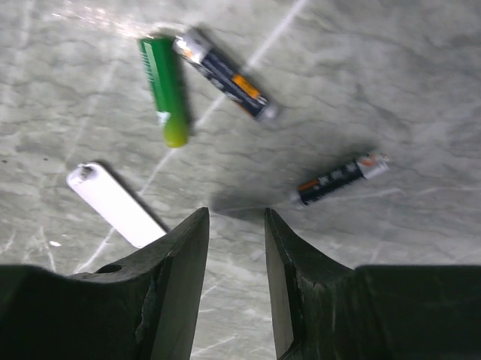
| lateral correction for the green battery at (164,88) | Left. |
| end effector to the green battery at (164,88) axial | 0.015 m. |
